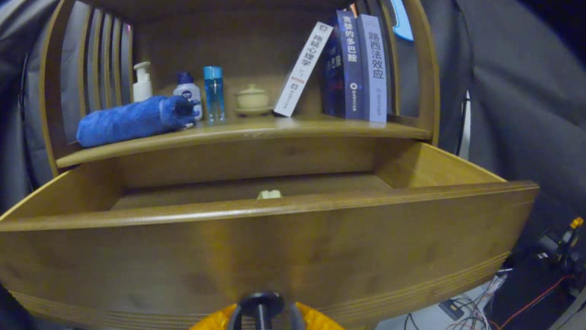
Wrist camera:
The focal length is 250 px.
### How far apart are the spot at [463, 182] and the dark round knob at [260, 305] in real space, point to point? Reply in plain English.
Estimated: 26.1 centimeters.

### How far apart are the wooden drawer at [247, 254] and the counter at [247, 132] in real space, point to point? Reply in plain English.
Estimated: 18.8 centimeters.

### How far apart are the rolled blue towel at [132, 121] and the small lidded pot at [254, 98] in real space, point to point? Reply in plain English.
Estimated: 25.9 centimeters.

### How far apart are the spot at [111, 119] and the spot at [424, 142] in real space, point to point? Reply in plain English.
Estimated: 44.3 centimeters.

